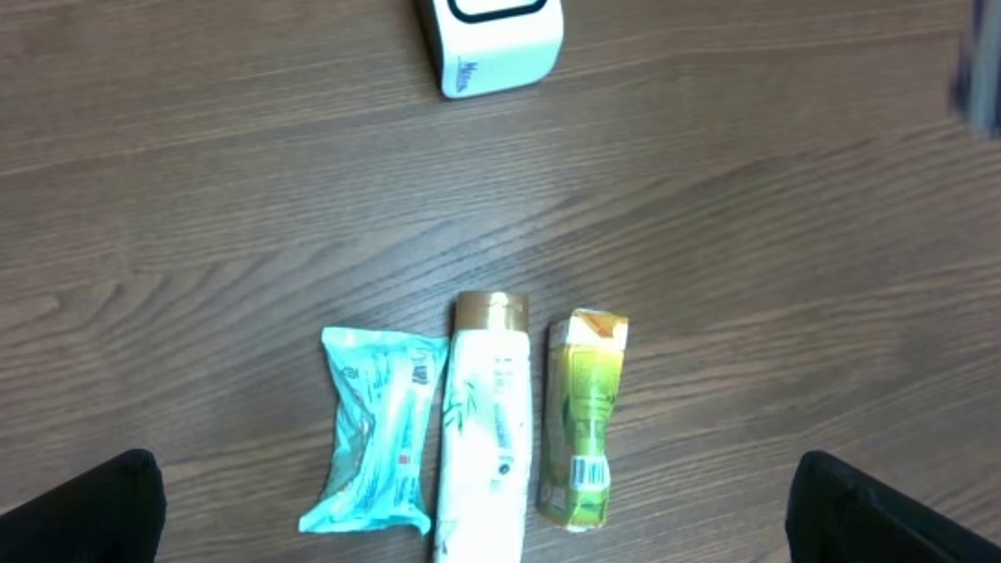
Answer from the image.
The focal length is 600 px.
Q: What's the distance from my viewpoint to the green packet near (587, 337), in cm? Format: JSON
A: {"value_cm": 37.8}
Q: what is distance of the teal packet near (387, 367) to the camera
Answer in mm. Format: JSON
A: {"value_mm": 383}
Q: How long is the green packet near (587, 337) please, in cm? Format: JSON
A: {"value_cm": 13.1}
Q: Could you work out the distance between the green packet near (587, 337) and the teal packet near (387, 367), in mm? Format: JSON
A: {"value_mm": 129}
